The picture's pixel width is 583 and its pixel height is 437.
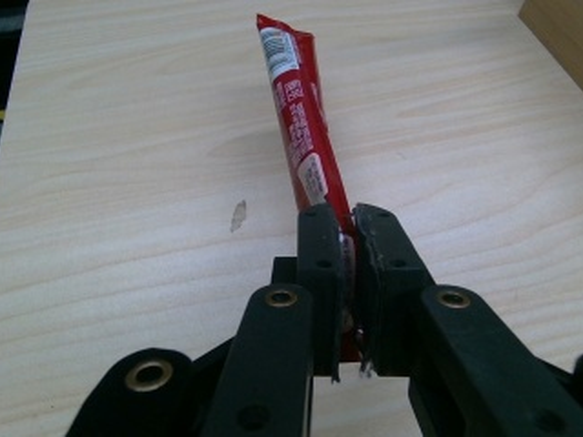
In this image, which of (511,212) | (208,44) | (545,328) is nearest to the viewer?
(545,328)

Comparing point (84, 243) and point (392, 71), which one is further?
point (392, 71)

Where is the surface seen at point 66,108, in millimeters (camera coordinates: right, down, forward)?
(-121, -59, 217)

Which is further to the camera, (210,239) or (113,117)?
(113,117)

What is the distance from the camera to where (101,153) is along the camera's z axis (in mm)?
200

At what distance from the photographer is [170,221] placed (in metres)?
0.178

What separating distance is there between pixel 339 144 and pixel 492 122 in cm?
8.2

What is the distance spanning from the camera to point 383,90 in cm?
21.7

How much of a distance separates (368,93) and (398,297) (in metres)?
0.163

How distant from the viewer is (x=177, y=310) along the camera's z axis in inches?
6.17

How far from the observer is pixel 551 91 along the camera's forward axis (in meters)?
0.212

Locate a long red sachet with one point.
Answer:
(299,128)

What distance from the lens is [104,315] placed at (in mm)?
157

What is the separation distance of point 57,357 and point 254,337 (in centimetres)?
12.3

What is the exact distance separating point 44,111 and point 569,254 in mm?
266

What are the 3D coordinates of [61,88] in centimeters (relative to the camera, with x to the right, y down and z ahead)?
(-12.9, -7.3, 22.6)

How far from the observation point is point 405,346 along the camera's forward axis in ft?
0.260

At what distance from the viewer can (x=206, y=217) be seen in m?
0.178
